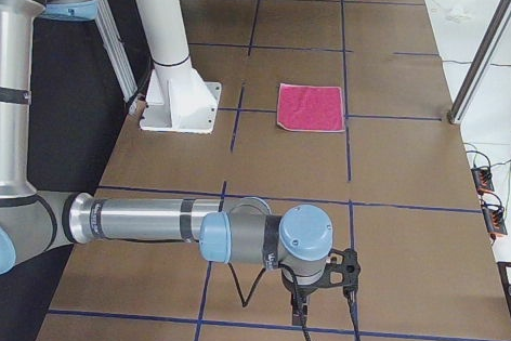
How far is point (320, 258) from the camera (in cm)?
57.9
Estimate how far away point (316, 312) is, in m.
1.033
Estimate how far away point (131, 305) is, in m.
1.046
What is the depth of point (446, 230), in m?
1.183
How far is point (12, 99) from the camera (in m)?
0.567
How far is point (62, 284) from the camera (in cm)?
107.7
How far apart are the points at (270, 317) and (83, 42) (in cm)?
102.9
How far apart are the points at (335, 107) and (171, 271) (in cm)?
84.0
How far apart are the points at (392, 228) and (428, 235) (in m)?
0.103
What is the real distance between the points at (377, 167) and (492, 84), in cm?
82.5
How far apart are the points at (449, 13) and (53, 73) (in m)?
1.882
